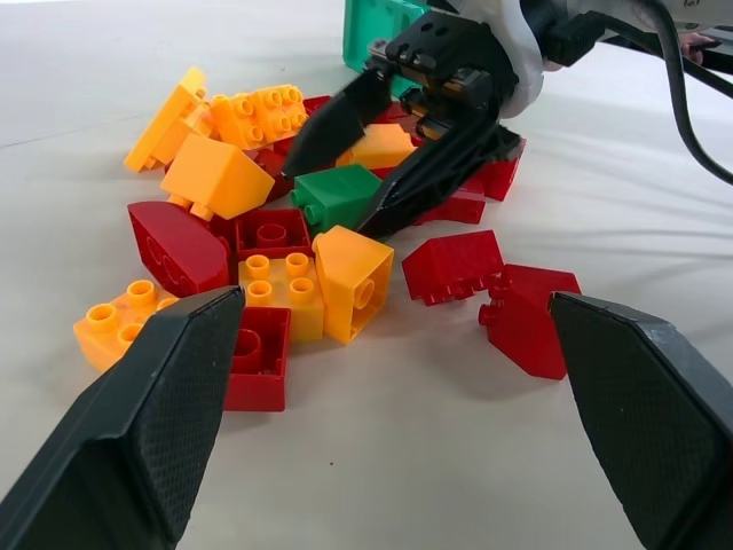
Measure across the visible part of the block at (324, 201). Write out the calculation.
True span: about 3.7 cm
Opposite edges: (295, 207), (376, 192)
Apparent span = sqrt((376 - 295)^2 + (207 - 192)^2) = 82 px
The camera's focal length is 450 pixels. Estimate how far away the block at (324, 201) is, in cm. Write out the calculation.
Distance from the camera = focal length * true span / apparent span = 450 * 3.7 / 82 = 20.3 cm
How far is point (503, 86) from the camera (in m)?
0.20
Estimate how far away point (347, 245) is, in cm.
17.2
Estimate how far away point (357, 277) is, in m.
0.16
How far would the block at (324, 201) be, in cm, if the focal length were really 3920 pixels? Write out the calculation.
Distance from the camera = focal length * true span / apparent span = 3920 * 3.7 / 82 = 176.9 cm
